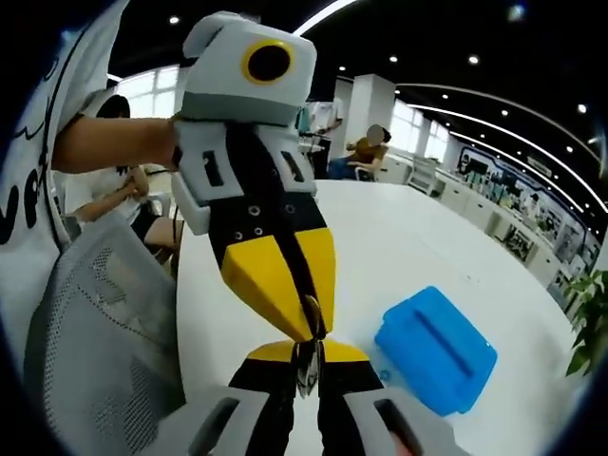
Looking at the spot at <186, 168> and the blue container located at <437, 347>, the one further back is the blue container located at <437, 347>.
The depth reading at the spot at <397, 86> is 302.6 centimeters.
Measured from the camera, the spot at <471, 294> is 32.0 centimeters away.
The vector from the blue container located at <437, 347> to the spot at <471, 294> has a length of 20.7 centimeters.
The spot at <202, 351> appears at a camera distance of 18.4 centimeters.
